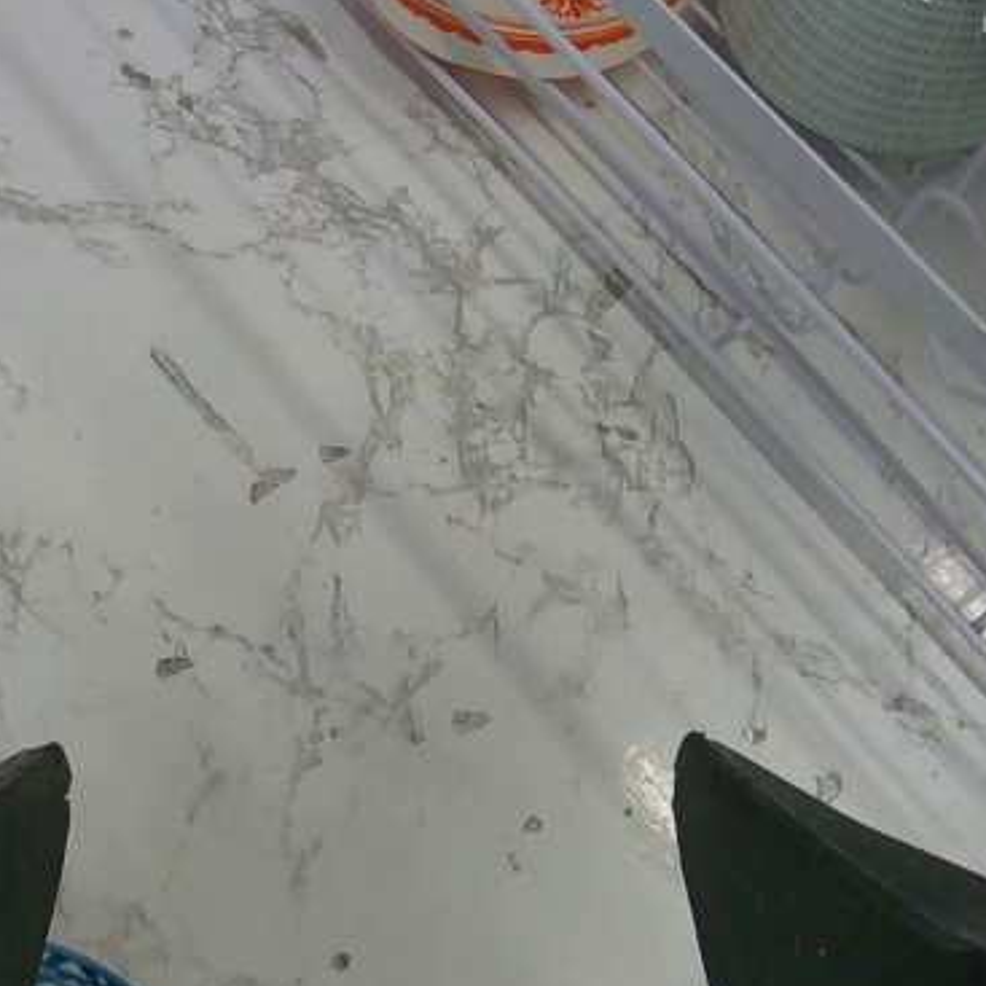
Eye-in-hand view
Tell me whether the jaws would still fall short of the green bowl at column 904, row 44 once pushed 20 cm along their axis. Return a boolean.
True
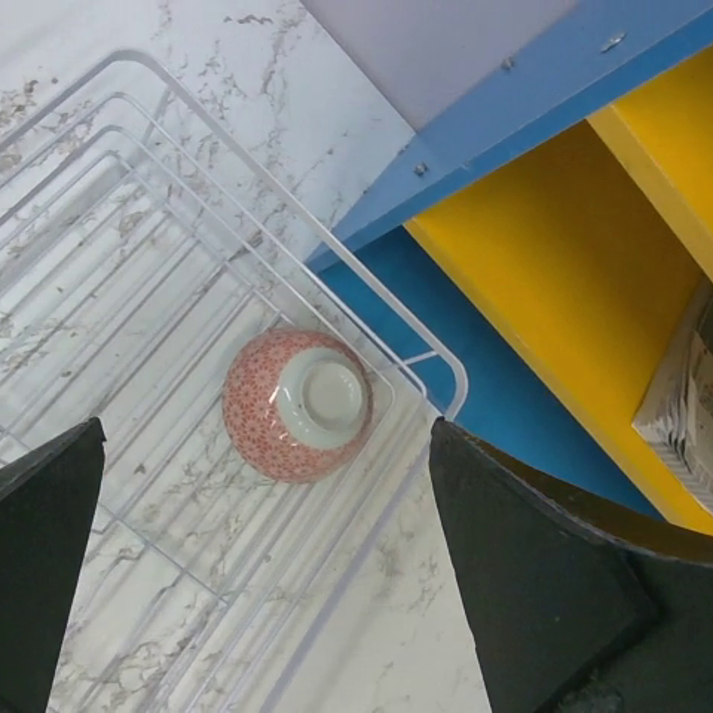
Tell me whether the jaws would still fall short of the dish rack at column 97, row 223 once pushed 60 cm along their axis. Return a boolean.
False
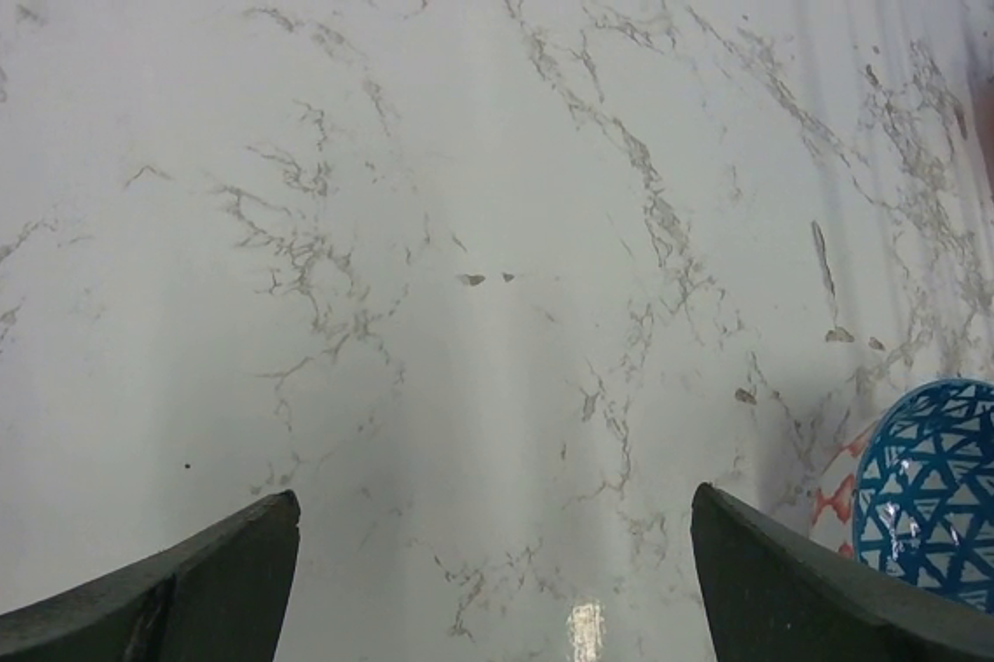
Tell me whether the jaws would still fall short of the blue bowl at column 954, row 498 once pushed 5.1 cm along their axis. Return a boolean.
True
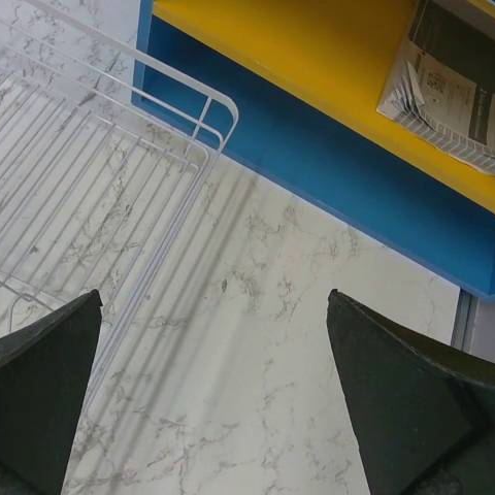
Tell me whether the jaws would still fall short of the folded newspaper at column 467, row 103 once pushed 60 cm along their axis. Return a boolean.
False
